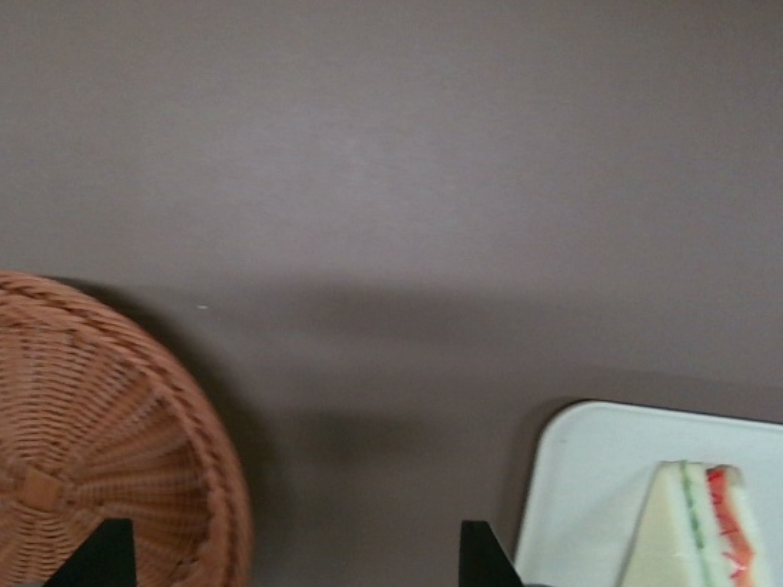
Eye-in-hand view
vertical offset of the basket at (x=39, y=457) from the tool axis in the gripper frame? down 5.2 cm
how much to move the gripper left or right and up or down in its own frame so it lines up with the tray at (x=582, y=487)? right 16.9 cm / down 6.9 cm
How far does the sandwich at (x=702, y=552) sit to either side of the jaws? right 22.4 cm
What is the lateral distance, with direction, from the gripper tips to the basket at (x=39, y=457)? left 18.8 cm
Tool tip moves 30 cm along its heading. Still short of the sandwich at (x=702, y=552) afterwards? nope
